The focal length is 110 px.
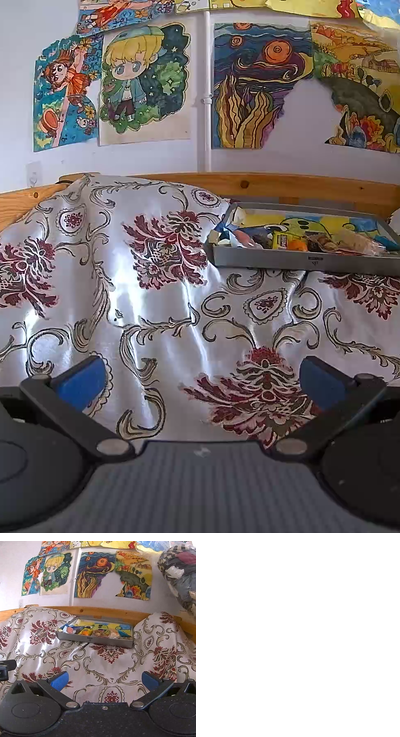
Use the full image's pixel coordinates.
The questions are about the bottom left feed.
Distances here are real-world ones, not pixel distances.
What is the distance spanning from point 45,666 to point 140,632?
458 millimetres

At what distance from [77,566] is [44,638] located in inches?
22.88

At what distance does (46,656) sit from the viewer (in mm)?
429

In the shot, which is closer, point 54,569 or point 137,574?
point 137,574

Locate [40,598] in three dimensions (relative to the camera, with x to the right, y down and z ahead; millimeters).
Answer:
(-476, -337, 804)

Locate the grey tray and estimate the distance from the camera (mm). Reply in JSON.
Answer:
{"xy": [94, 639], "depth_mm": 483}

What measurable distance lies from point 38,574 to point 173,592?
3.345 ft

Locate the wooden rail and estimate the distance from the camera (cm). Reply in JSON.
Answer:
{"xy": [103, 611], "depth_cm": 69.8}

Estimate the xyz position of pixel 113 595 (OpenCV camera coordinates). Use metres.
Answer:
(0.103, -0.302, 0.723)

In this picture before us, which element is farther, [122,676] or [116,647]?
[116,647]

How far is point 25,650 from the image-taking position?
1.313ft

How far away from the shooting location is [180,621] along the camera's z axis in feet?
1.93

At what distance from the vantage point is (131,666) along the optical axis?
0.39 m

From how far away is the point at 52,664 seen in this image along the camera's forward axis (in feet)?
1.28

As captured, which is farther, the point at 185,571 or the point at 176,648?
the point at 185,571

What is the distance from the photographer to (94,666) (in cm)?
40.0

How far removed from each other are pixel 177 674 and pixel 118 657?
22.7cm

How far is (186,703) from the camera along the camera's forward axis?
1.67 inches

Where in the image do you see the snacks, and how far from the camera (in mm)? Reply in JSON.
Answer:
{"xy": [99, 632], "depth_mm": 513}

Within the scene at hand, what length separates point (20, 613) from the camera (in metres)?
0.56
